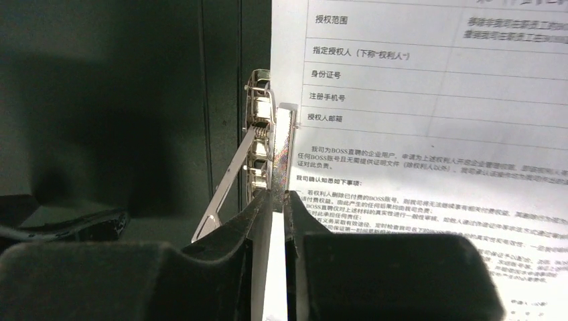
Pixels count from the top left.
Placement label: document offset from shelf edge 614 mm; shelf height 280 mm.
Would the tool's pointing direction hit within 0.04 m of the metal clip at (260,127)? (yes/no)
Yes
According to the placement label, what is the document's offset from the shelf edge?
The document's offset from the shelf edge is 614 mm.
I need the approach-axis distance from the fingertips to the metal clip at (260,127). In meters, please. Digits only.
0.037
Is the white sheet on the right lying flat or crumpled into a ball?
Lying flat
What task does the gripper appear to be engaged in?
Handling a paper document at a clip
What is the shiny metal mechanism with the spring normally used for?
Holding papers in place
